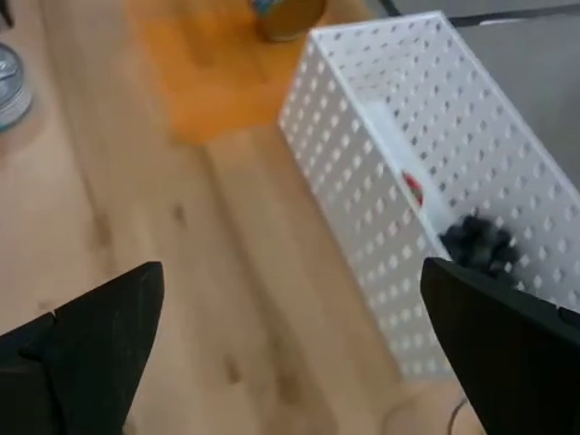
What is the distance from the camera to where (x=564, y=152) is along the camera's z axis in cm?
178.5

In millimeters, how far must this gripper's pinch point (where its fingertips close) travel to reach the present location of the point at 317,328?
246

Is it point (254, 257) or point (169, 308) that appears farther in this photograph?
point (254, 257)

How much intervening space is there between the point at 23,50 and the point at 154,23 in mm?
141

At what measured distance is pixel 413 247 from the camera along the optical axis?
10.99 inches

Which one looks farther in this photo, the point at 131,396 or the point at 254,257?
the point at 254,257

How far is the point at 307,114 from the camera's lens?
357mm

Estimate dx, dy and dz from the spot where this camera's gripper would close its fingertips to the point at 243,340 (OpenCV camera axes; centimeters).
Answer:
(-4.2, 8.3, 21.3)

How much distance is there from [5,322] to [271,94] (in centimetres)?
33.0

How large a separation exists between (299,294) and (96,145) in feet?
0.772

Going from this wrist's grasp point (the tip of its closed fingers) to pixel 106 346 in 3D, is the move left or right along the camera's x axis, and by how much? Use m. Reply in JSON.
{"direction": "left", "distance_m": 0.039}

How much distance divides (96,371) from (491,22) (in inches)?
98.32

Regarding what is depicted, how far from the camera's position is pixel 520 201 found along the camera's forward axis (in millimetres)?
351

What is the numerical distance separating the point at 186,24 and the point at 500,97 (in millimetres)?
344

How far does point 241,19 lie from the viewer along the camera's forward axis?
47.7 centimetres

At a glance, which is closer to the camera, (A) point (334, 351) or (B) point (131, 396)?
(B) point (131, 396)

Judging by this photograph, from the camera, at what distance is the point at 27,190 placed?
1.074ft

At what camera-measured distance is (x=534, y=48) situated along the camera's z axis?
2.060 meters

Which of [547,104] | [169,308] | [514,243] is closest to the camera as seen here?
[169,308]

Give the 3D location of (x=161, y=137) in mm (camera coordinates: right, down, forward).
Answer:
(-128, -80, 382)

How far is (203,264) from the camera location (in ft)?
1.117

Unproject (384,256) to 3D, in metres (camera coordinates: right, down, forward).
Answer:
(0.073, 0.031, 0.313)

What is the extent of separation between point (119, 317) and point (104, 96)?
37.3cm

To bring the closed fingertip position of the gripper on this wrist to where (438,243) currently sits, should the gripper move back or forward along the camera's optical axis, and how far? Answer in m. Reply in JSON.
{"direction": "forward", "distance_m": 0.151}

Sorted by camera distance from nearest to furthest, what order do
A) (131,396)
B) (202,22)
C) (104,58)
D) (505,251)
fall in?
(131,396) → (505,251) → (104,58) → (202,22)

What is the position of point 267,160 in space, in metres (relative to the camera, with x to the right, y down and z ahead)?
(-0.024, -0.059, 0.402)

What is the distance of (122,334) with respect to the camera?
79 millimetres
